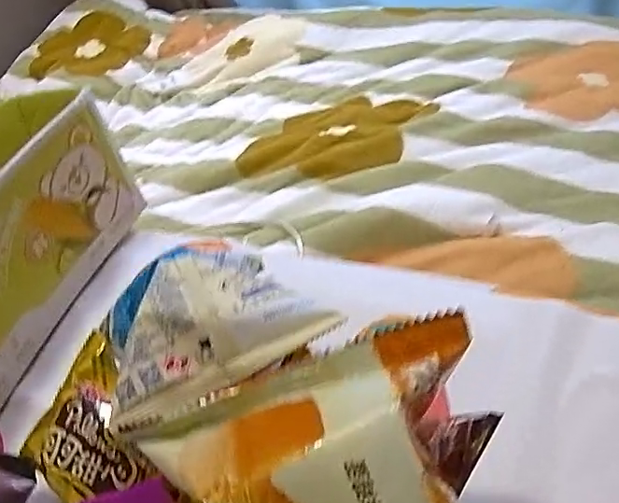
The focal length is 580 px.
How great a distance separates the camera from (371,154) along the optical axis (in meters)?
0.742

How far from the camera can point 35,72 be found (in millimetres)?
1192

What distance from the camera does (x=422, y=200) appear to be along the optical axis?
63.7 centimetres

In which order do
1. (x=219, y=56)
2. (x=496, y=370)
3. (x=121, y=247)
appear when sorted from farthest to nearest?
(x=219, y=56) → (x=121, y=247) → (x=496, y=370)

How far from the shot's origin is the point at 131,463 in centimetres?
24.0

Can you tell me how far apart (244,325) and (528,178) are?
49.7 cm

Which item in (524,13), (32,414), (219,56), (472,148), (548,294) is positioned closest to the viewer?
(32,414)

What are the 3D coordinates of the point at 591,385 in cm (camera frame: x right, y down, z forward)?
(13.1, 6.0, 23.9)

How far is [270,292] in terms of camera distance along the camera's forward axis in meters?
0.253

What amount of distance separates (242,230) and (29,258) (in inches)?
14.11

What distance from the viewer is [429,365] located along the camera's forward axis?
0.465 ft

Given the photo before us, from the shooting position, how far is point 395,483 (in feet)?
0.400

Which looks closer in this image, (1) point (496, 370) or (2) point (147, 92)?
(1) point (496, 370)

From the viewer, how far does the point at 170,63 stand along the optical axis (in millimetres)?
1198

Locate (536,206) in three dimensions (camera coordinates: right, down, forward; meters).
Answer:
(0.247, -0.057, 0.601)

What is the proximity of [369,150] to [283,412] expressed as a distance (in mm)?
641

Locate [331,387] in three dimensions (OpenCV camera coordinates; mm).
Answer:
(5, 34, 139)

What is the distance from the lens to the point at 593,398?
0.234 metres

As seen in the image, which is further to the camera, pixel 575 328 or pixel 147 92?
pixel 147 92

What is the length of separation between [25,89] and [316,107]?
72.5 centimetres

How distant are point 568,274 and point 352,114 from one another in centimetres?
44.0

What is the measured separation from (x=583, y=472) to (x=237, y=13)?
4.338 feet

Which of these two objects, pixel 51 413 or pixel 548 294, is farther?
pixel 548 294
